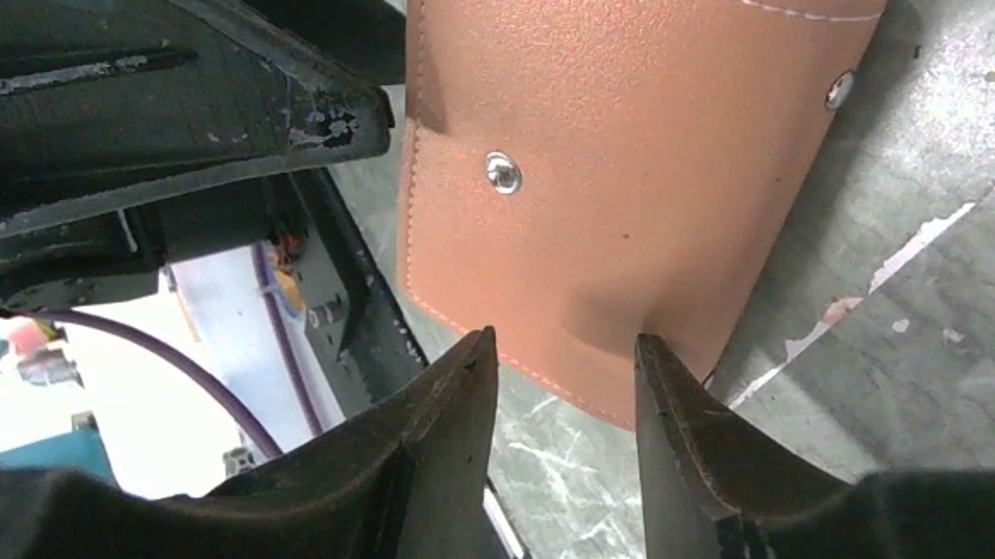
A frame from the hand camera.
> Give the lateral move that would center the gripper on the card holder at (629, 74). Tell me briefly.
Something like 1.2 centimeters right.
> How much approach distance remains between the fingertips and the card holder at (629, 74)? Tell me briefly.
Approximately 1.6 centimeters.
